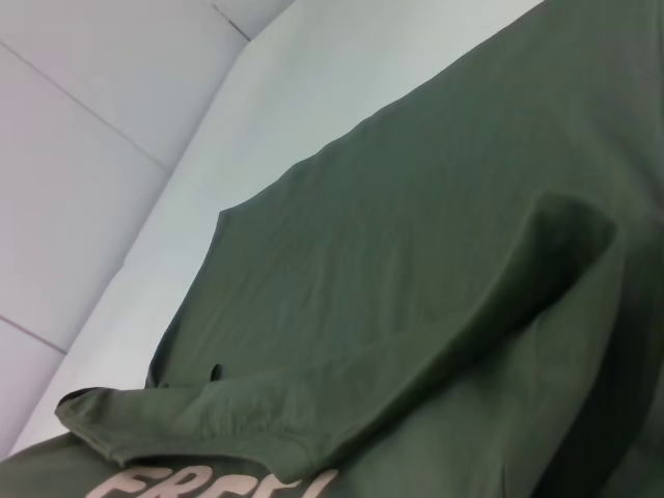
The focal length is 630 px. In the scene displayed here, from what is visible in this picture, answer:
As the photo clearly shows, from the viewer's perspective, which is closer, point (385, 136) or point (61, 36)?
point (385, 136)

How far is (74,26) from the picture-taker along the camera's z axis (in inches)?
44.15

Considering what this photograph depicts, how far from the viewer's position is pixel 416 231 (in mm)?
426

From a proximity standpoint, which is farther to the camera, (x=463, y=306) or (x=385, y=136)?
(x=385, y=136)

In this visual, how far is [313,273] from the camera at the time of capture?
504 millimetres

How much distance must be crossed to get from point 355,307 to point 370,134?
0.709 feet

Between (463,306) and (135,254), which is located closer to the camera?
(463,306)

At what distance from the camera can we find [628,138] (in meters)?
0.331

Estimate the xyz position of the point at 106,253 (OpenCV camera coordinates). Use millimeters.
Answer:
(-392, 4, 1070)

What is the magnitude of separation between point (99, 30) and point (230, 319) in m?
0.818

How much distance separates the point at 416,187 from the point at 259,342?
0.174 meters

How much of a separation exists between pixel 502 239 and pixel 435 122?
6.70 inches

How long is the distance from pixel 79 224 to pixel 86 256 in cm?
5.5

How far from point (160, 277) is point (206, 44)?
0.666 metres

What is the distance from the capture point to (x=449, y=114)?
48.7 centimetres

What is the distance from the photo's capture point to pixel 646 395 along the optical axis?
0.239 meters

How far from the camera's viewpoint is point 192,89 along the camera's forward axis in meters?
1.269

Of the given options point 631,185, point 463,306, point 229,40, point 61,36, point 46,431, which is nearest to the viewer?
point 631,185

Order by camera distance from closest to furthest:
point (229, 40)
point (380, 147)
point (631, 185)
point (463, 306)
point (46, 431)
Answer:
point (631, 185)
point (463, 306)
point (380, 147)
point (46, 431)
point (229, 40)

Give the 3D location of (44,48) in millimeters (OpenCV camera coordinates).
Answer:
(-498, -345, 1075)

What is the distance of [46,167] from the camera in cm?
103.4

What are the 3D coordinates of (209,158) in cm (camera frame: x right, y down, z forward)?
(-21.0, -15.2, 102.5)

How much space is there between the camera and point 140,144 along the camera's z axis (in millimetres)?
1163
